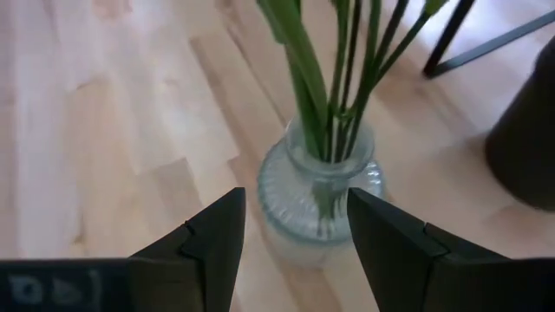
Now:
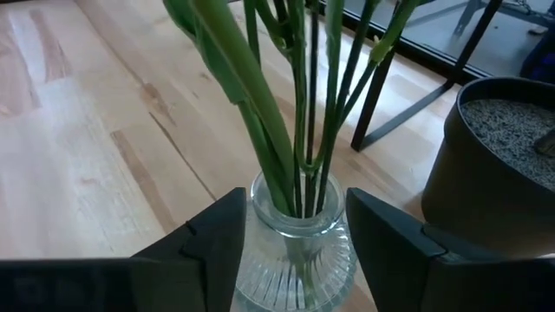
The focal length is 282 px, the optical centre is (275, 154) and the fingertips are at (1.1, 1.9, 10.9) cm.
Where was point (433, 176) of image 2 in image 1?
[506, 114]
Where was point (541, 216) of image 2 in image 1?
out of view
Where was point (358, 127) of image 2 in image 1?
[434, 53]
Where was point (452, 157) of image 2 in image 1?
[535, 96]
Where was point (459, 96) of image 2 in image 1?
out of view
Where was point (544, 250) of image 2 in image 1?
out of view
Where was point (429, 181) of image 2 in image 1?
[501, 119]
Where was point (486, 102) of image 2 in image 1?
out of view
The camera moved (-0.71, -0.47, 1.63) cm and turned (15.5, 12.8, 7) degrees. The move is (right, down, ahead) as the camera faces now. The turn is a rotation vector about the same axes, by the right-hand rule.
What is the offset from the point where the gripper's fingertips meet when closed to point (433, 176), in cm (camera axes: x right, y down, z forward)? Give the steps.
Same point in image 1: (506, 114)
Lens distortion: small, but there's too little parallax to triangulate reliably
Estimated depth ~ 22.2 cm
Right of the camera = (x - centre x) * depth / focal length = (433 - 275) * 22.2 / 282 = 12.4 cm
Down from the camera = (y - centre y) * depth / focal length = (176 - 154) * 22.2 / 282 = 1.7 cm
From the fingertips = (right, down, depth) - fingertips = (12.4, 1.7, 22.2) - (1.1, 1.9, 10.9) = (11.3, -0.2, 11.3) cm
Would closing now pinch that exact spot? no
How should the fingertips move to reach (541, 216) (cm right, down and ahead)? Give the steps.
Same point in image 1: out of view, so can't triangulate
Estimated depth ~ 14.8 cm
Right of the camera ~ 14.2 cm
Down from the camera ~ 3.3 cm
From the fingertips = (right, down, depth) - fingertips = (14.2, 3.3, 14.8) - (1.1, 1.9, 10.9) = (13.1, 1.4, 3.9) cm
Would closing now pinch that exact spot? no
